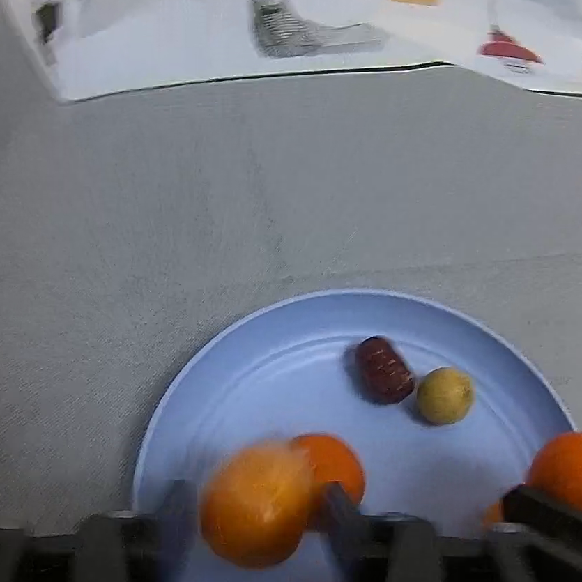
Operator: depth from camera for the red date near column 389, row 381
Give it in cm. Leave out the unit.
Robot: 22.3
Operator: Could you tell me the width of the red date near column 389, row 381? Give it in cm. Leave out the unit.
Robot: 2.1
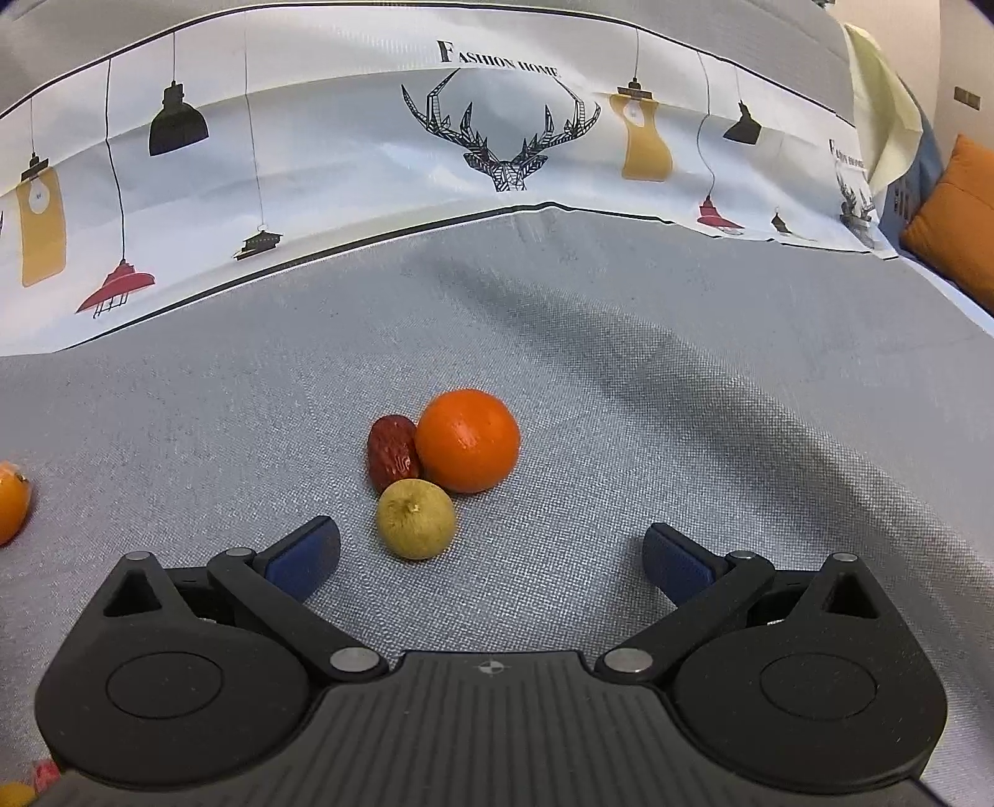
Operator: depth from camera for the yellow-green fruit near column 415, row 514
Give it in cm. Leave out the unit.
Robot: 13.3
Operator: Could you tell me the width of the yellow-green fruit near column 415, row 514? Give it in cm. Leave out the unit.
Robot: 2.4
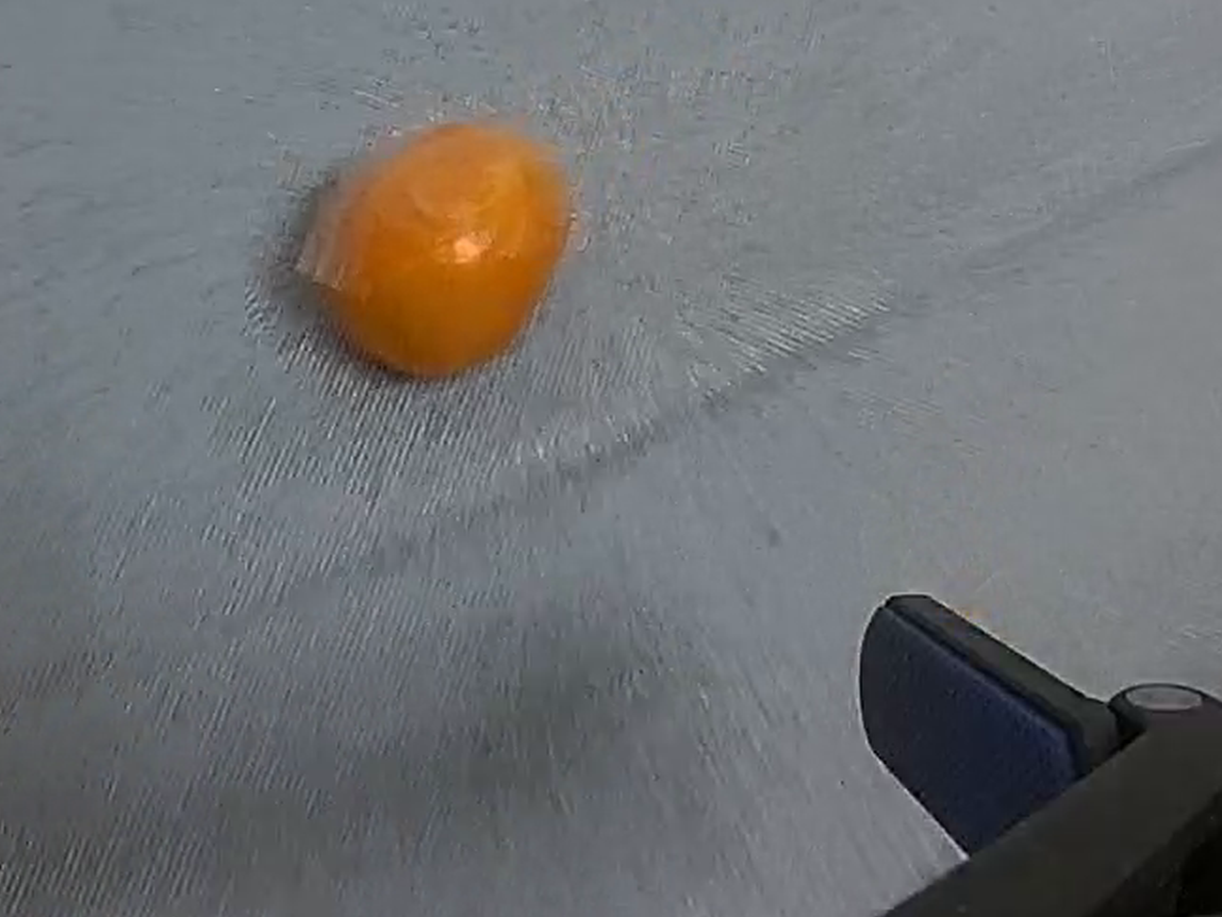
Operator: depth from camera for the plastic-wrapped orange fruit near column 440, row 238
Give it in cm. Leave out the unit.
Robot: 20.6
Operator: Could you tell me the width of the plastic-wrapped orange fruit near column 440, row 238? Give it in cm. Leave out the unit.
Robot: 4.0
